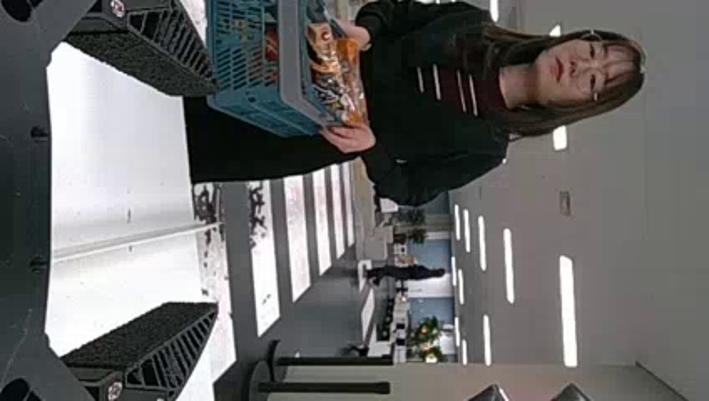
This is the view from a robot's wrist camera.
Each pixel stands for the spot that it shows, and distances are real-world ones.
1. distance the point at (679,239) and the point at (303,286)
2.880 meters.
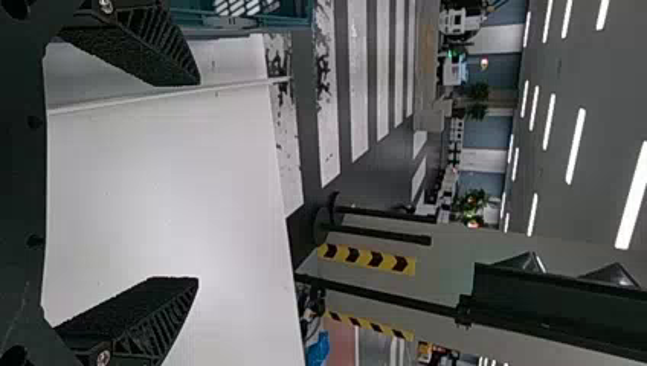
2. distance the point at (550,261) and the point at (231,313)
2.615 meters.
